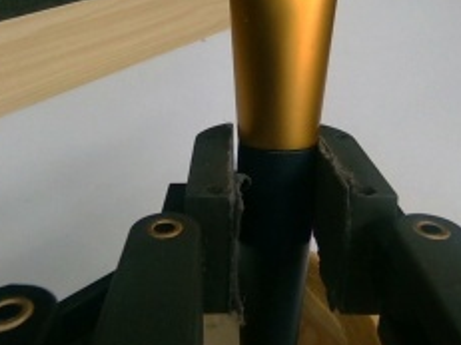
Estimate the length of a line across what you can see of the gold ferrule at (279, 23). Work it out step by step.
Actual span ≈ 1.9 cm
Opposite edges: (232, 23), (332, 23)
Apparent span = 332 - 232 = 100 px
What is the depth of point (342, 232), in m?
0.078
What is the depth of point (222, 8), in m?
0.385
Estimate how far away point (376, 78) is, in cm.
34.4
